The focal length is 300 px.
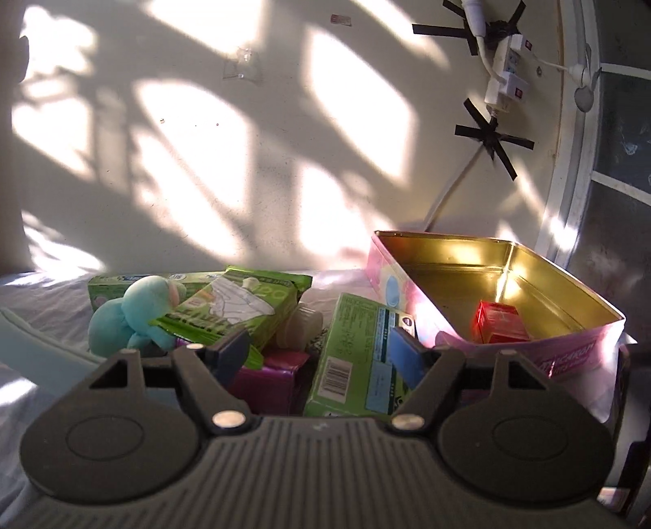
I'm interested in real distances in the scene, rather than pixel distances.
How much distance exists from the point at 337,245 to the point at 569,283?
1.286 feet

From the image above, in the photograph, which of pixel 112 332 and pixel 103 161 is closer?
pixel 112 332

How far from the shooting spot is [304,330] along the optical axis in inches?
10.34

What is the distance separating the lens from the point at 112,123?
0.314 meters

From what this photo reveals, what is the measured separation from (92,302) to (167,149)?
8.72 inches

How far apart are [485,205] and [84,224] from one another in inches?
27.70

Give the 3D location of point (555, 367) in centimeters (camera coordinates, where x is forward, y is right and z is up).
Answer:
(22.4, 24.2, -10.7)

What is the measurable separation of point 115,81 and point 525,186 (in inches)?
30.33

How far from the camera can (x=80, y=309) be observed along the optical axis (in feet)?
0.974

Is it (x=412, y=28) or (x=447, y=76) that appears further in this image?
(x=447, y=76)

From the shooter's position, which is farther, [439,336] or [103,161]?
[103,161]

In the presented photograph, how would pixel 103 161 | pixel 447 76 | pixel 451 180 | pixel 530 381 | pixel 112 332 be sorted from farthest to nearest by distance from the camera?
1. pixel 451 180
2. pixel 447 76
3. pixel 103 161
4. pixel 112 332
5. pixel 530 381

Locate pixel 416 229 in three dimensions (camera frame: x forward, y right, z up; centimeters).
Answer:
(50.4, 17.0, 5.6)

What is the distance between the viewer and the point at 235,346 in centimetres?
11.6

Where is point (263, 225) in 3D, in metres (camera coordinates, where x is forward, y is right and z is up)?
(0.437, -0.080, 0.053)

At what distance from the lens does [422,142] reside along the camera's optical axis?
0.439m

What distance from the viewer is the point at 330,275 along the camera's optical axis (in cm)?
46.3

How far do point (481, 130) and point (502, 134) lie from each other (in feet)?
0.199

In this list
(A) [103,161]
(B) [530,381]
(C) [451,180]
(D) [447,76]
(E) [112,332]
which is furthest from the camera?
(C) [451,180]

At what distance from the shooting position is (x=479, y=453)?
0.148 ft

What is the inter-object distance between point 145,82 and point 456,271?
585 mm

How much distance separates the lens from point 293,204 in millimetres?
434

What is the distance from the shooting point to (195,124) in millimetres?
351
